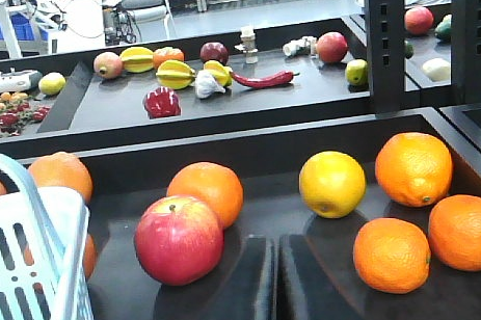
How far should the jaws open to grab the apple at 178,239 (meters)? approx. 0.091 meters
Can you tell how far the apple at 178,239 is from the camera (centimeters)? approx. 52.9 centimeters
